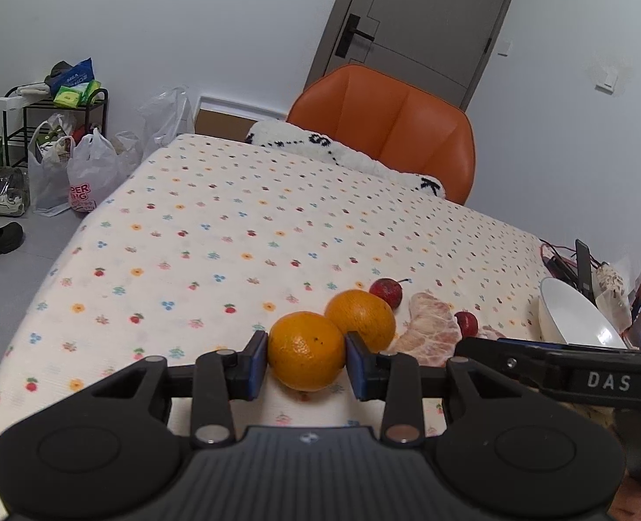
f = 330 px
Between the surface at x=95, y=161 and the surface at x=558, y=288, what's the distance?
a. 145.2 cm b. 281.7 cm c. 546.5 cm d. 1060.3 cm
a

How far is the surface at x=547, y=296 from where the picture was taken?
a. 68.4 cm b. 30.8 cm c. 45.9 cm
b

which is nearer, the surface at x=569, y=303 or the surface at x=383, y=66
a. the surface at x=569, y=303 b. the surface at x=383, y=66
a

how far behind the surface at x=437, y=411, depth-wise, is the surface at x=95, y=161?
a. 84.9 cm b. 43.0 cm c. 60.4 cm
a

